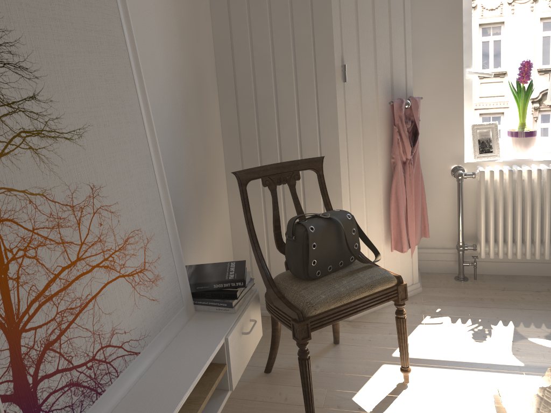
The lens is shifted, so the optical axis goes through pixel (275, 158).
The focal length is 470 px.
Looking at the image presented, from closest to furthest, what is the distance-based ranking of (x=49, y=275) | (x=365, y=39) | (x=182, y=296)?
(x=49, y=275) < (x=182, y=296) < (x=365, y=39)

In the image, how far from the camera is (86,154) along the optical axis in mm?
1282

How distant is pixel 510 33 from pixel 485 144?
27.4 inches

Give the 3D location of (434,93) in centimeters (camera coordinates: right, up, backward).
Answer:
(94, 38, -280)

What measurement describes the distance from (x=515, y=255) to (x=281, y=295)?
176 centimetres

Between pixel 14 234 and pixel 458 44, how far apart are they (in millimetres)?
2479

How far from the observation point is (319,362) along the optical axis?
2118mm

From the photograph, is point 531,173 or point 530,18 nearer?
point 531,173

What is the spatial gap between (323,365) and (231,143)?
45.2 inches

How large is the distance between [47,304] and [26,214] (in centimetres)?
21

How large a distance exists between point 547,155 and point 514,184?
359mm

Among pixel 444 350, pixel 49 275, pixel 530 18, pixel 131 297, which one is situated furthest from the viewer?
pixel 530 18

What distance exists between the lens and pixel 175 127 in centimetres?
197

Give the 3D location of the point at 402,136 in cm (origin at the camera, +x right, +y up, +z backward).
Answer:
(65, 11, -244)

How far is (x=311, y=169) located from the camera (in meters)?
2.18

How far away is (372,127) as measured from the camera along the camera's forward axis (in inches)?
95.7

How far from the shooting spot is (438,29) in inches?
108

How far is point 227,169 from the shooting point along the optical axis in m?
2.50

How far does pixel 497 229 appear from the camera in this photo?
2728 millimetres

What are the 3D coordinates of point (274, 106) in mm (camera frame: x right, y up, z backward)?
(-7, 261, -2384)

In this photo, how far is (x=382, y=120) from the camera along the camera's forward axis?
2.46 meters

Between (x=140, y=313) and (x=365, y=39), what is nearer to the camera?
(x=140, y=313)

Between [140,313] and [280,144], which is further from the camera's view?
[280,144]
